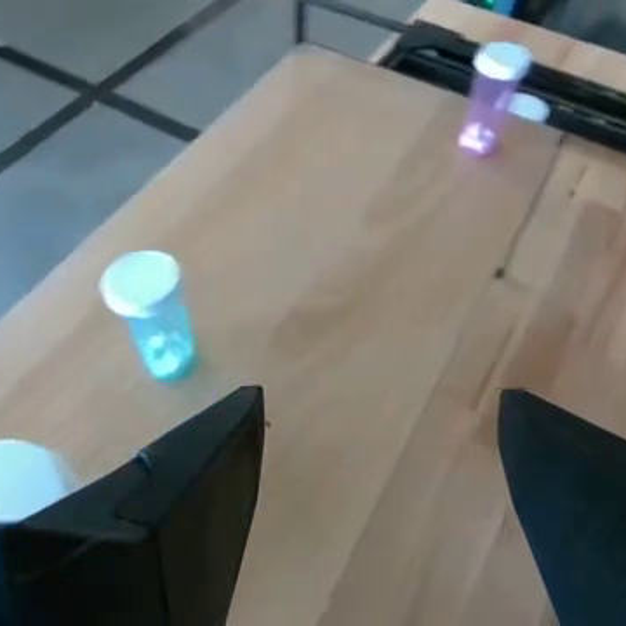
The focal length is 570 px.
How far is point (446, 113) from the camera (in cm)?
36.6
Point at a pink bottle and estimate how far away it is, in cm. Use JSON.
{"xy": [501, 61], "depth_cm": 30.6}
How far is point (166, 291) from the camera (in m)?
0.205
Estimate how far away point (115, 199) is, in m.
1.646
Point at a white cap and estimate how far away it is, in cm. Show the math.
Location: (138, 280)
Endpoints: (110, 309), (164, 254)
Span in the image = √((164 - 110)² + (309 - 254)²) = 77 px
Real span ≈ 2.8 cm
Distance = focal length · real span / span in the image = 570 · 2.8 / 77 = 20.7 cm
